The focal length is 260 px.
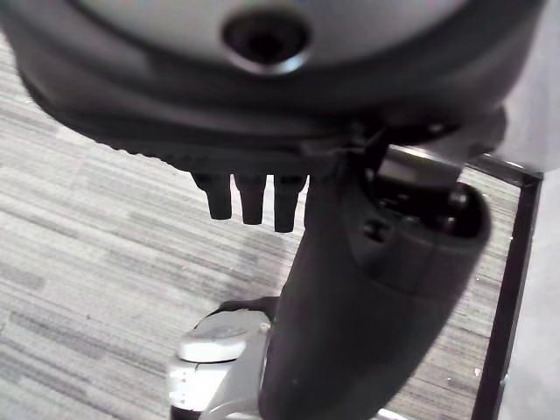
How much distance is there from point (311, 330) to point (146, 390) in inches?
27.18

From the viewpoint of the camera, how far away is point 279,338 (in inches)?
4.35

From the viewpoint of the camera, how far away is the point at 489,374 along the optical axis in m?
0.619

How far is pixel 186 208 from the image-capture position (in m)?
0.686

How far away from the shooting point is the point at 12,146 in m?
0.670

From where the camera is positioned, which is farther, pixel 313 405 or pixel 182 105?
pixel 313 405

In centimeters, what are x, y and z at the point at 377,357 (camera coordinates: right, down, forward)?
(2.8, 3.9, 7.6)

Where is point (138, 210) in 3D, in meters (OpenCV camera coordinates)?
(-0.363, -0.025, 0.676)

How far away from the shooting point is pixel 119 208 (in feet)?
2.210

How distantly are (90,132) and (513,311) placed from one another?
2.772 feet

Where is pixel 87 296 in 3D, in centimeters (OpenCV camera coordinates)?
(-45.6, 18.0, 62.5)

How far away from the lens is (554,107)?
51.5 centimetres

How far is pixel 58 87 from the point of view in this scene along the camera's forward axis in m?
0.053

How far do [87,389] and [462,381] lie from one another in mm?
875

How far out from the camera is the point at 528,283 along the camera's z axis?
609 mm

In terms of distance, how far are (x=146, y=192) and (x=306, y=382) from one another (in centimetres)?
70.1

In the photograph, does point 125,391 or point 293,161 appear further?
point 125,391

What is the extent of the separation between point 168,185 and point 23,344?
0.477 meters

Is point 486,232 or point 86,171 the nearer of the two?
point 486,232

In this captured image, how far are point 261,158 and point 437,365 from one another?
792 mm

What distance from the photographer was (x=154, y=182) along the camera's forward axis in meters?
0.694

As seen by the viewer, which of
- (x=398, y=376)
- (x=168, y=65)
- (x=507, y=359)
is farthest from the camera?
(x=507, y=359)

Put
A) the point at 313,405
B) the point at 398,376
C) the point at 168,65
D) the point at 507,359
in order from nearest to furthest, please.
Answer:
the point at 168,65, the point at 398,376, the point at 313,405, the point at 507,359
